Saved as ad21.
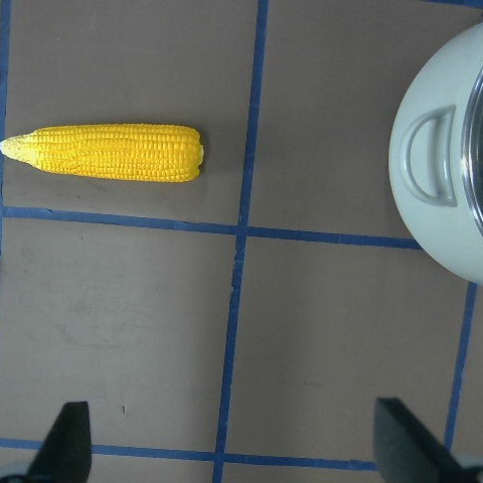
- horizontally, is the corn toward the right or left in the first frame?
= left
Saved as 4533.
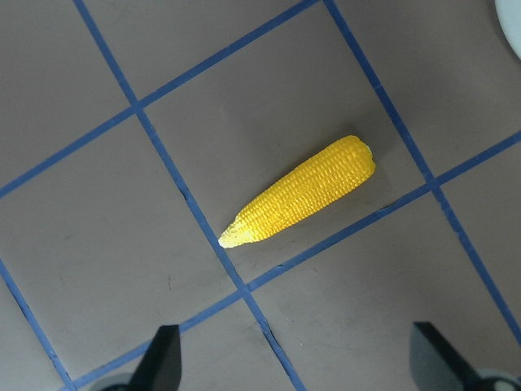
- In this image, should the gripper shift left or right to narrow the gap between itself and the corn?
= right
